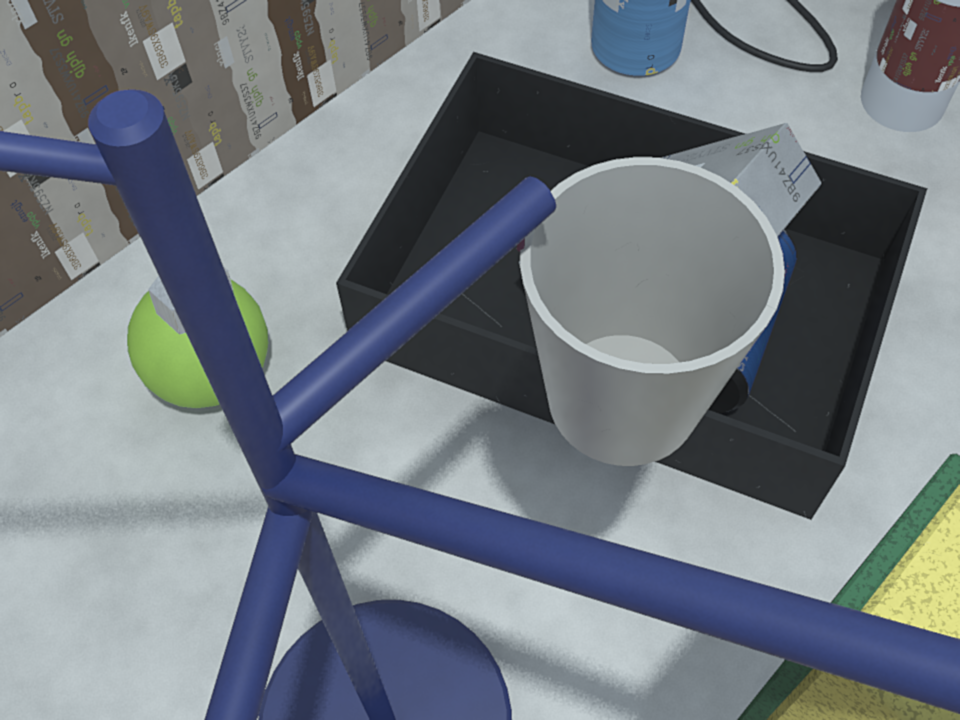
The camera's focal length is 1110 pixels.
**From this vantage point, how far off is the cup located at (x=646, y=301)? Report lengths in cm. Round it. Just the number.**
40

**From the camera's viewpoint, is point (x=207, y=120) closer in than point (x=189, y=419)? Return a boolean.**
False

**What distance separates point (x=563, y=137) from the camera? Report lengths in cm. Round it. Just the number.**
77

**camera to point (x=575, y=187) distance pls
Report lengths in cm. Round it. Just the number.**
35

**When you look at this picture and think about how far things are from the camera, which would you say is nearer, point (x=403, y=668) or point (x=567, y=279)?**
point (x=567, y=279)

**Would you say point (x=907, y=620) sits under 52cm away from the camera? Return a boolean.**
True

